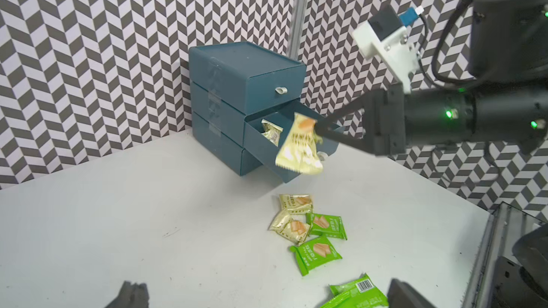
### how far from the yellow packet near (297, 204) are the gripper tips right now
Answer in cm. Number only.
44.8

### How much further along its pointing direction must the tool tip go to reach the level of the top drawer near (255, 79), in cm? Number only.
43.5

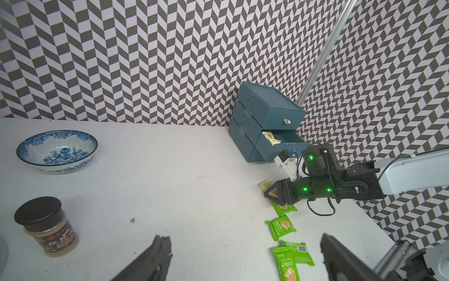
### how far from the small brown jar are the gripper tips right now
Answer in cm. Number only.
33.3

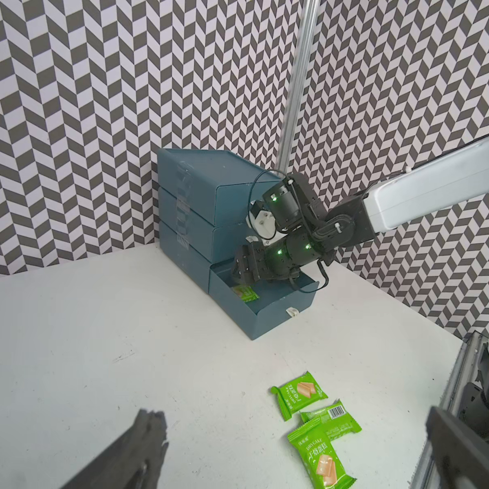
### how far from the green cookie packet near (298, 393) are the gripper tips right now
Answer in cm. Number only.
36.9

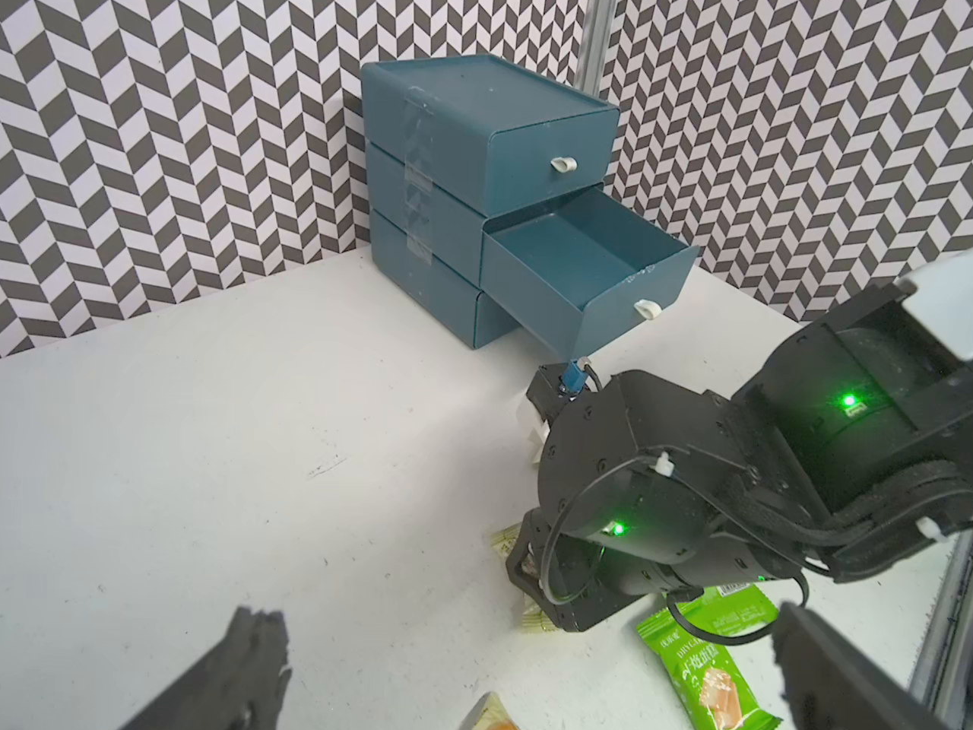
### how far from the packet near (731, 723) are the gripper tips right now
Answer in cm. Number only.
32.4

